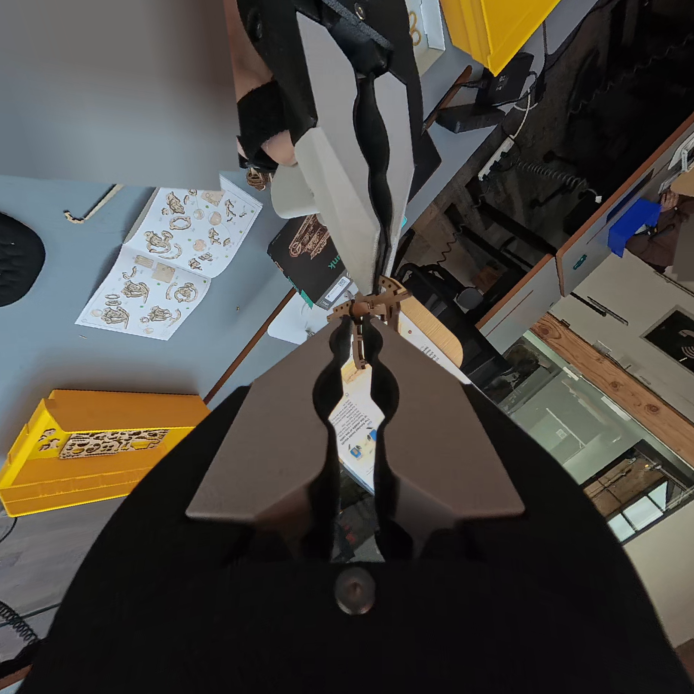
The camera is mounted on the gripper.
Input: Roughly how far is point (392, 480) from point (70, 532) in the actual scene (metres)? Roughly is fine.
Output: around 3.05 m
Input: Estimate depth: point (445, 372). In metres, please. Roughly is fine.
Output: around 0.10 m
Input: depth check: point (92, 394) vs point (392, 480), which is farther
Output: point (92, 394)
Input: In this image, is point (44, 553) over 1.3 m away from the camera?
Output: yes
